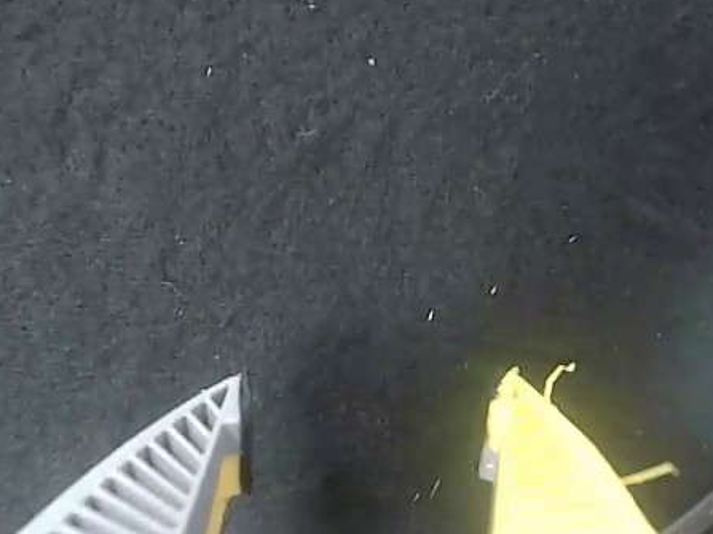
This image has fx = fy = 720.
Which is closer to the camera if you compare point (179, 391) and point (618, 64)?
Point (179, 391) is closest.
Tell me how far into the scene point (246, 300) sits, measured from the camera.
Looks like 15.1 cm.
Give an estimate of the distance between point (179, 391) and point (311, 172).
Around 5.4 cm, point to point.
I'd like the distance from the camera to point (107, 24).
Looks like 16.2 cm.
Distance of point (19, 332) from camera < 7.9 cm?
Nope
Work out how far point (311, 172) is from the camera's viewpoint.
Looks like 15.7 cm.
